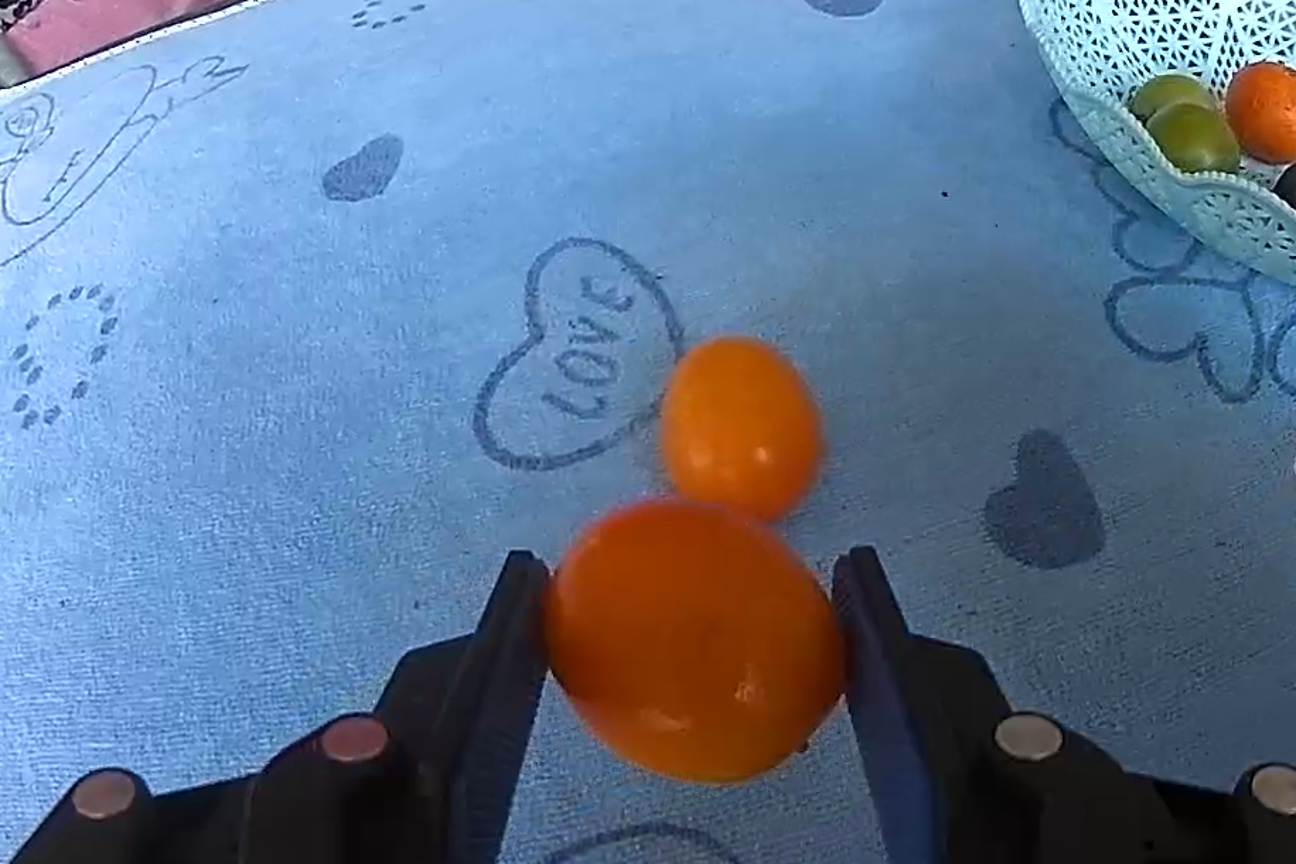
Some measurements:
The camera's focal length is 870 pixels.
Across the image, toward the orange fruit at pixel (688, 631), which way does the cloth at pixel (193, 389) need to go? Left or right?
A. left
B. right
B

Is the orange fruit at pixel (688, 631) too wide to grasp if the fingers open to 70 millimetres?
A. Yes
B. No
B

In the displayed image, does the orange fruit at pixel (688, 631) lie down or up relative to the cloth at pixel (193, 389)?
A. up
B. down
B

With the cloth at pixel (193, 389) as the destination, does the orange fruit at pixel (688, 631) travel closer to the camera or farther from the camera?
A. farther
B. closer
A

